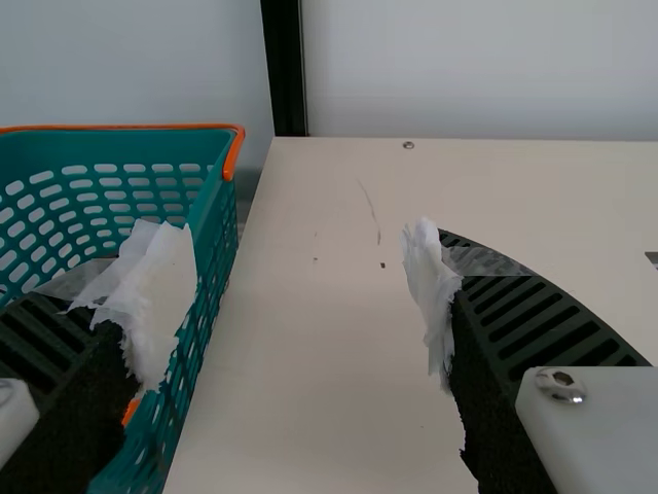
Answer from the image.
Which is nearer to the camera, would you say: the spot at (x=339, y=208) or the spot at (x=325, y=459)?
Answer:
The spot at (x=325, y=459)
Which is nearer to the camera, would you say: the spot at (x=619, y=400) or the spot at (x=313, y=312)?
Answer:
The spot at (x=619, y=400)
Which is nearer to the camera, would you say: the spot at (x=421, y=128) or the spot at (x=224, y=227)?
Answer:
The spot at (x=224, y=227)
